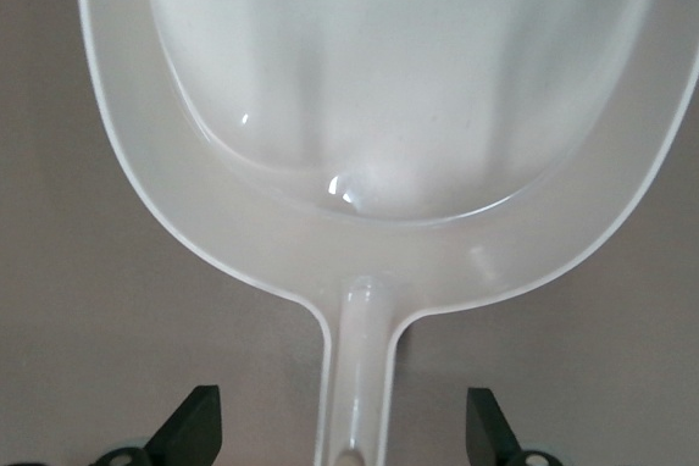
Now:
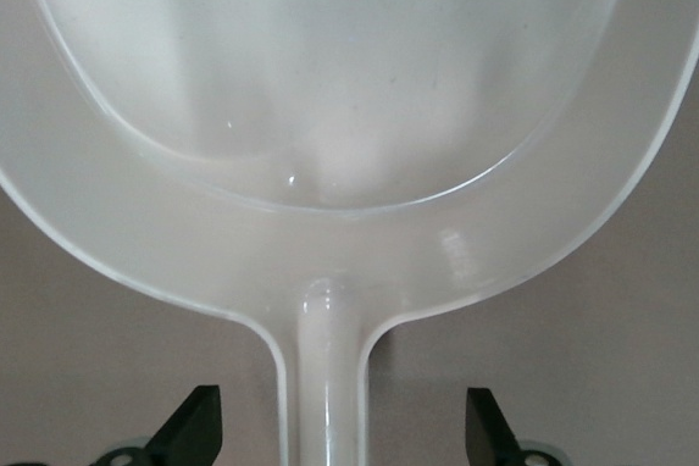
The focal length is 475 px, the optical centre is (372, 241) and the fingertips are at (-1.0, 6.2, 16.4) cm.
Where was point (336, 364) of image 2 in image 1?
[369, 345]
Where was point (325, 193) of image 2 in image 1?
[368, 205]
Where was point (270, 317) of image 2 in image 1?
[321, 302]
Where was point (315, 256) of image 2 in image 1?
[356, 258]
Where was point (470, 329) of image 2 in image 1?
[479, 332]
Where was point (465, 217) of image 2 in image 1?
[484, 236]
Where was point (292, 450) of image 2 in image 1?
[327, 412]
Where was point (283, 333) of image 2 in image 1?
[331, 316]
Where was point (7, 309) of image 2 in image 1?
[88, 276]
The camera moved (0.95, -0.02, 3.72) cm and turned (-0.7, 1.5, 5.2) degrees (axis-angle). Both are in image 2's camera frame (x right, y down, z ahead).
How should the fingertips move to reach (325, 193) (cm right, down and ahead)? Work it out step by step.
In image 1: (368, 205)
Lens distortion: small
Corrected for the turn = (368, 205) rotated by (0.7, -1.5, -5.2) degrees = (352, 200)
Shift in x = 352 - 325 = 27 px
Pixels from centre = 352 - 372 = -20 px
Depth = (focal length * move right - pixels from centre * move ahead) / shift = (475 * 0.95 - (-20) * 3.72) / 27 = (451.25 - (-74.4)) / 27 = 525.65 / 27 = 19.5 cm
Right of the camera = (x - centre x) * depth / focal length = (325 - 372) * 19.5 / 475 = -1.9 cm
Down from the camera = (y - centre y) * depth / focal length = (193 - 241) * 19.5 / 475 = -2.0 cm
Offset = (right, down, depth) - fingertips = (-1.9, -2.0, 19.5) - (-1.0, 6.2, 16.4) = (-0.9, -8.2, 3.1) cm
Would the fingertips close on that exact spot? no
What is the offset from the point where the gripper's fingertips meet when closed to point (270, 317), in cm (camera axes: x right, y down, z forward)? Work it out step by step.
In image 1: (321, 302)
Lens distortion: small
Corrected for the turn = (321, 302) rotated by (0.7, -1.5, -5.2) degrees = (314, 301)
Shift in x = 314 - 270 = 44 px
Pixels from centre = 314 - 372 = -58 px
Depth = (focal length * move right - pixels from centre * move ahead) / shift = (475 * 0.95 - (-58) * 3.72) / 44 = (451.25 - (-215.76)) / 44 = 667.01 / 44 = 15.2 cm
Right of the camera = (x - centre x) * depth / focal length = (270 - 372) * 15.2 / 475 = -3.3 cm
Down from the camera = (y - centre y) * depth / focal length = (317 - 241) * 15.2 / 475 = 2.4 cm
Offset = (right, down, depth) - fingertips = (-3.3, 2.4, 15.2) - (-1.0, 6.2, 16.4) = (-2.3, -3.8, -1.2) cm
Would the fingertips close on that exact spot? no
